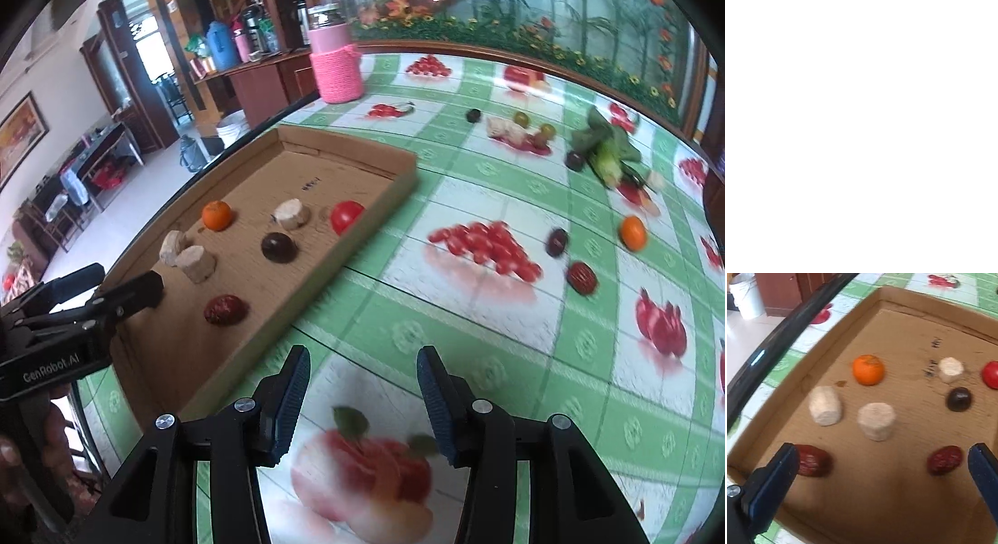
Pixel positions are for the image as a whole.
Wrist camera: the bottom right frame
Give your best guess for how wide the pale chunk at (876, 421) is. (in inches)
1.2 inches

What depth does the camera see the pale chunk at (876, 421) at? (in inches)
6.9 inches

